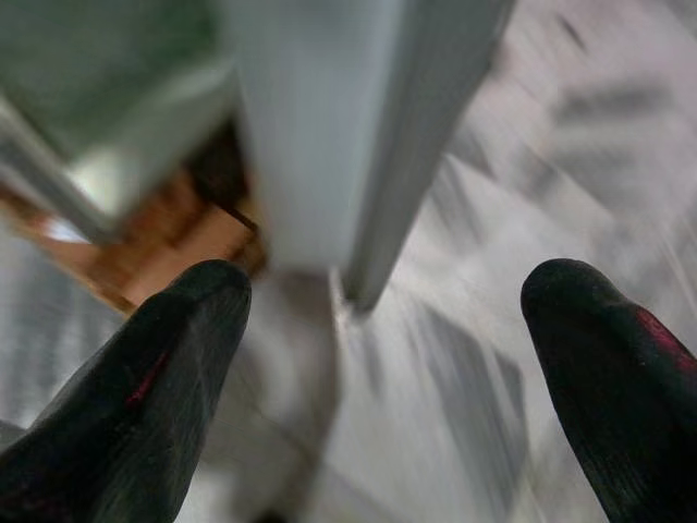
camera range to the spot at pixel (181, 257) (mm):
663
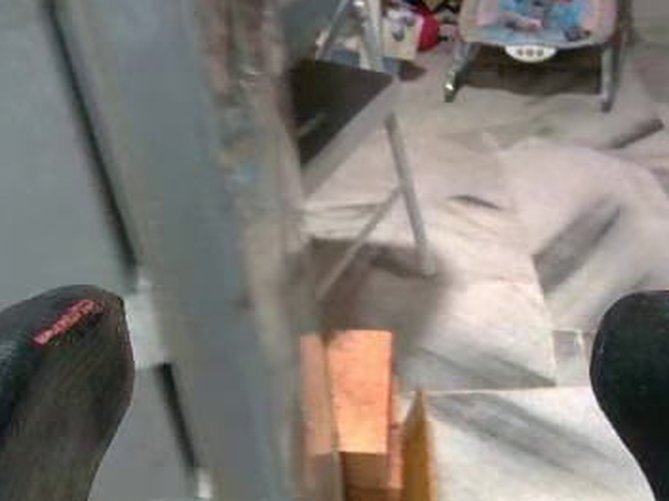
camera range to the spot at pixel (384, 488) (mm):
847
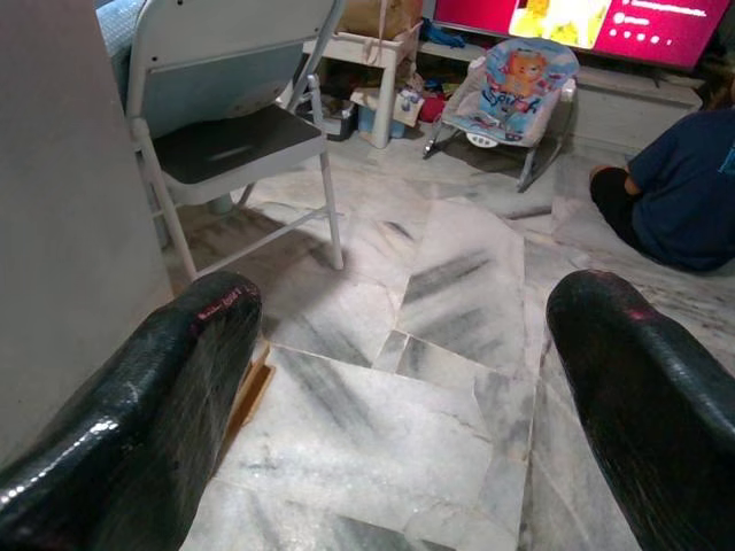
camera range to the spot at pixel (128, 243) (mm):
627
